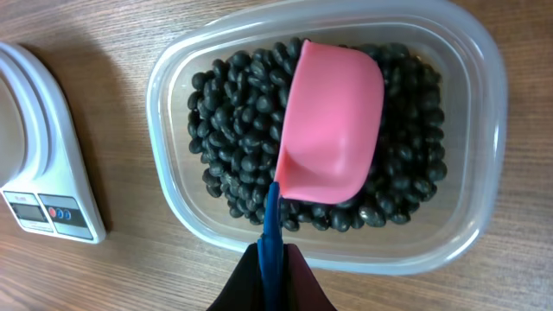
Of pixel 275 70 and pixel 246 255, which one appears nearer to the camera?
pixel 246 255

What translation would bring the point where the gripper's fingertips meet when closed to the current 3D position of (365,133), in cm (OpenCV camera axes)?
(3.8, -4.4, 2.2)

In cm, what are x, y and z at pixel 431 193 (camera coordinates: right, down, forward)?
(7.9, 1.9, 14.0)

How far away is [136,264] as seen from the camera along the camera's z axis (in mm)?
317

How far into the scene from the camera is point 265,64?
0.136 meters

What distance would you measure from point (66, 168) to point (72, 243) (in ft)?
0.444

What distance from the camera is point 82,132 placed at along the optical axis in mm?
290

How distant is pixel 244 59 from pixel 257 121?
3.2 cm

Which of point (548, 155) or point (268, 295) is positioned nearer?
point (268, 295)

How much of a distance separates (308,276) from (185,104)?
127 millimetres

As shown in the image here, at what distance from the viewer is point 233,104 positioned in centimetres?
14.7

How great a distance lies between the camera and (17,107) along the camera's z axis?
0.249m

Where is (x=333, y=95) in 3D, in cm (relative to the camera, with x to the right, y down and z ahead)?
(2.5, -2.5, 11.7)

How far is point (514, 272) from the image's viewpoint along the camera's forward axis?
0.173 meters

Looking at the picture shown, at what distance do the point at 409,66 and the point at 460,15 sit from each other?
38 millimetres

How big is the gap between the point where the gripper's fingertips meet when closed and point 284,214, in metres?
0.056

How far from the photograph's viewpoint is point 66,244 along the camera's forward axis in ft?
1.187

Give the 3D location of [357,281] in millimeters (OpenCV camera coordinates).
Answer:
(65, 98, 216)

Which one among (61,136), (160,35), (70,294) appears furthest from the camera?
(70,294)

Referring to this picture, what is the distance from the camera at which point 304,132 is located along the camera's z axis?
0.121m

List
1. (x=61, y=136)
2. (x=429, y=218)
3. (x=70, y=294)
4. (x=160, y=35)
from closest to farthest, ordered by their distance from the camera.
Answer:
(x=429, y=218)
(x=160, y=35)
(x=61, y=136)
(x=70, y=294)

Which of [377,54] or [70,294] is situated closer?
[377,54]

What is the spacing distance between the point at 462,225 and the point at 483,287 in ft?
0.366

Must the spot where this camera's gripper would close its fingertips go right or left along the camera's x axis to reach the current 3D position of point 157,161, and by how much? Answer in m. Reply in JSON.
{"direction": "left", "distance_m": 0.065}

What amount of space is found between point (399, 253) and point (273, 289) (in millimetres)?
79

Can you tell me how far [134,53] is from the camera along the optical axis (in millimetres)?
237

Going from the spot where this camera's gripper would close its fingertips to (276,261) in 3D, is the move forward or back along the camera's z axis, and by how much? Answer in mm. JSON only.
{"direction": "back", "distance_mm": 18}
